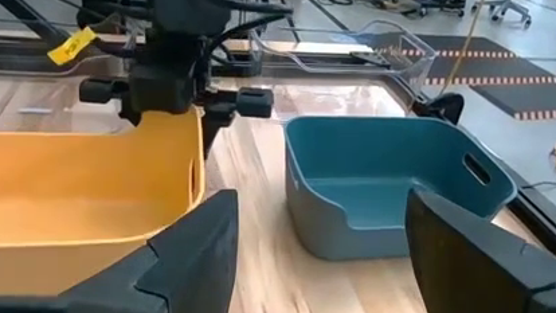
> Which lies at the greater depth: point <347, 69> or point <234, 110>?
Point <347, 69>
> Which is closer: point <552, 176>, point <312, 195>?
Point <312, 195>
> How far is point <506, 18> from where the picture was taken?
476.4cm
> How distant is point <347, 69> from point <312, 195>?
45.5cm
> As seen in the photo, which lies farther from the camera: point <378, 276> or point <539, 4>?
Point <539, 4>
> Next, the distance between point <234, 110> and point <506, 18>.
527.9cm
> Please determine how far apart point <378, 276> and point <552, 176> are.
222.5cm
